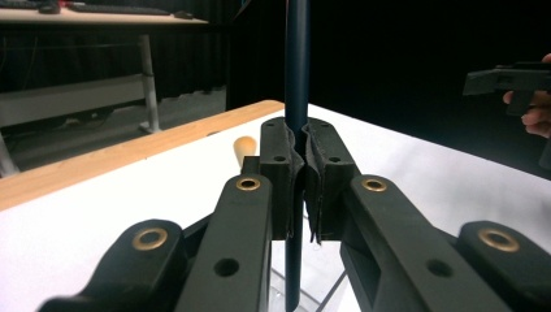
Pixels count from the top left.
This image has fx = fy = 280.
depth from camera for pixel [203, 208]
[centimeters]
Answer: About 30.7 cm
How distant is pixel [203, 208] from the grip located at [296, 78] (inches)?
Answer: About 9.8 in
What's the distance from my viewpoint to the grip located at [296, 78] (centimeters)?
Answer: About 8.7 cm
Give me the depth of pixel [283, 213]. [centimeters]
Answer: About 8.5 cm
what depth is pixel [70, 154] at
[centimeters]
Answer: About 154.7 cm
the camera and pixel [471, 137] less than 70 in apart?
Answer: Yes
